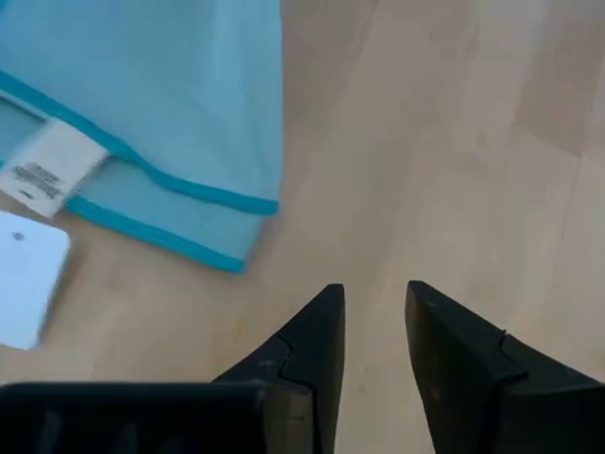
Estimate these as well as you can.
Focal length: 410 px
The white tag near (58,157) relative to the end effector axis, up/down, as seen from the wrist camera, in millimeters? up 27
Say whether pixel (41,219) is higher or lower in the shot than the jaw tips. higher
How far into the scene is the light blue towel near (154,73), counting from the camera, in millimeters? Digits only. 187
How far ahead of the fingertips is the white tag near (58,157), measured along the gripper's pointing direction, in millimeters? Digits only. 73
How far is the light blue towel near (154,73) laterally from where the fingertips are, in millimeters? left 93
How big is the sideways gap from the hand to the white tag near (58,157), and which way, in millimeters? left 125
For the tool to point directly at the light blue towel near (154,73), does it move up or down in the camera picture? up
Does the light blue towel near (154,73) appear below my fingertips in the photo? no
